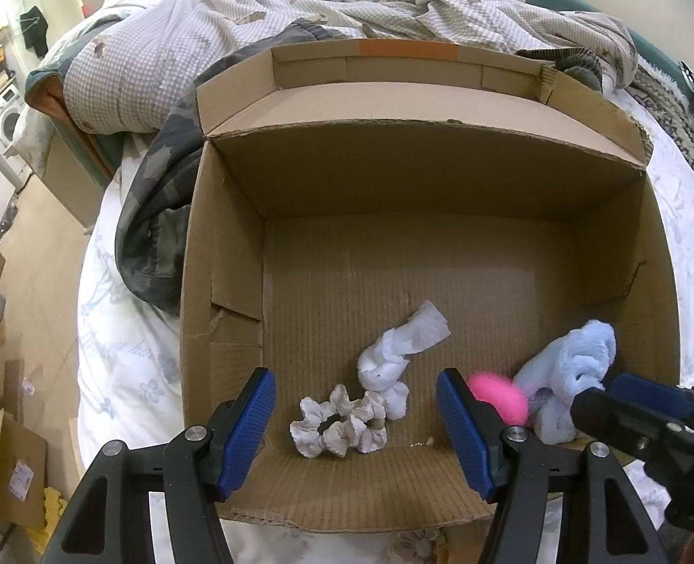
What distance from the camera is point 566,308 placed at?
208mm

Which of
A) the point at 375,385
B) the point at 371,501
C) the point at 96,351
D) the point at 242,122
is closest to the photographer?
the point at 371,501

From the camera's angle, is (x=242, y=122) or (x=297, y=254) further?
(x=297, y=254)

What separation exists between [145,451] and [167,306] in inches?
7.31

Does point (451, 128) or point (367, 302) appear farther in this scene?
point (367, 302)

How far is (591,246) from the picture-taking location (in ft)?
0.658

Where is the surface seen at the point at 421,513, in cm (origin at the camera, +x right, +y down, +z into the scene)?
(3.2, 10.2, 10.4)

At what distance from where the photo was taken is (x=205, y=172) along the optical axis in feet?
0.436

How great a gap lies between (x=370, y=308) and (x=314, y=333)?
4.4 cm

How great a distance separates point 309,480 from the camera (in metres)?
0.144

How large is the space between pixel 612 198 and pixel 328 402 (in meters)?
0.265

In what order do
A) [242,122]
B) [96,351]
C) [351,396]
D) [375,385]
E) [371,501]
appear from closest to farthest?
[371,501] < [242,122] < [375,385] < [351,396] < [96,351]

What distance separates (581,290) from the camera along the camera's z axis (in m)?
0.211

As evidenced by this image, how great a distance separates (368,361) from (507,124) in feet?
0.532

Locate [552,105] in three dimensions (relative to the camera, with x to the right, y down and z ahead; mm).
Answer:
(210, -186, 226)

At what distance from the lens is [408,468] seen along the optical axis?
6.17 inches

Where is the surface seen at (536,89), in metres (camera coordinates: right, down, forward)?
(0.205, -0.213, 0.240)

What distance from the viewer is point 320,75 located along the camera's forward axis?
25.3cm

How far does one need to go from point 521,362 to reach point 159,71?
0.488 metres

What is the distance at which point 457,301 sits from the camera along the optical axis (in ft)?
0.703

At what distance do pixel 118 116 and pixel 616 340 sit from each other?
590 millimetres

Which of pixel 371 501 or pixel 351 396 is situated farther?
pixel 351 396

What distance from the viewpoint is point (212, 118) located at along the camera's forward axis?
14.2 centimetres
